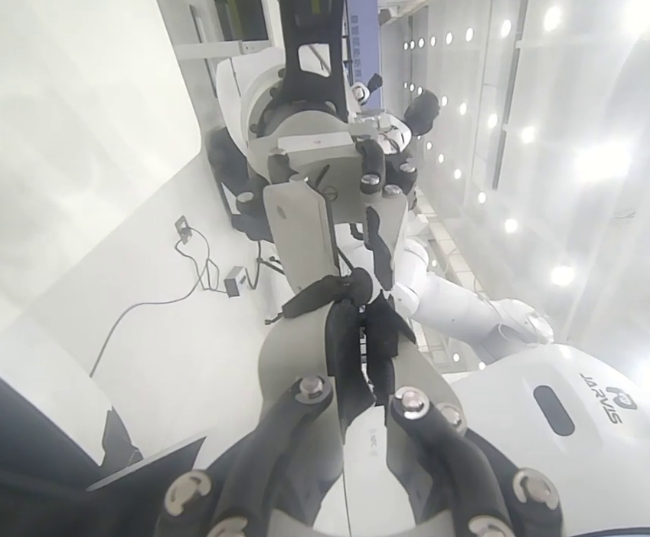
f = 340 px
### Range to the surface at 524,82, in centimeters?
605.8

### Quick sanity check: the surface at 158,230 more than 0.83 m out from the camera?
yes

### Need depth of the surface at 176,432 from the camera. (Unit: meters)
1.638

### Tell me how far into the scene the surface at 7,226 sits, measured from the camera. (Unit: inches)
11.8

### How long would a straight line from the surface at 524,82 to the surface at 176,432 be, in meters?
7.322

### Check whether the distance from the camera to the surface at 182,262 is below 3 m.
yes

